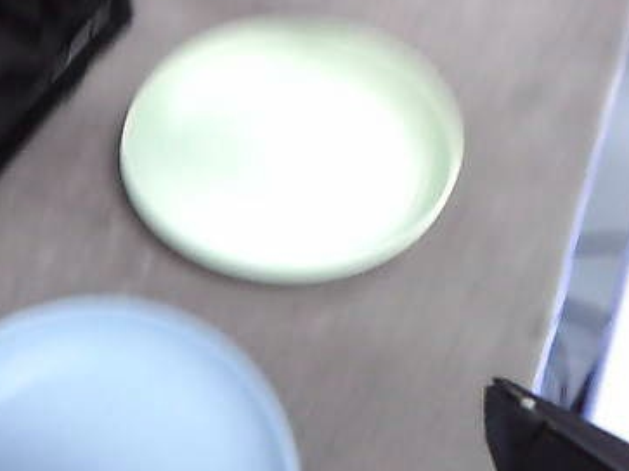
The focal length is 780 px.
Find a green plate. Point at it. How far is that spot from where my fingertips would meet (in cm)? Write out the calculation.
Where the fingertips would meet: at (222, 409), depth ≈ 13.3 cm
Green plate: at (291, 146), depth ≈ 49.3 cm
Ahead = object depth − fingertip depth = 49.3 − 13.3 = 36.0 cm
Right of the fingertips ≈ 4.3 cm
Down from the fingertips ≈ -9.3 cm
Straight-line distance = √(ahead² + right² + down²) = √(36.0² + 4.3² + (-9.3)²) = 37.4 cm
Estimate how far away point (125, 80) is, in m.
0.536
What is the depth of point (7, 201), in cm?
48.4
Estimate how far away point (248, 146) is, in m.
0.495
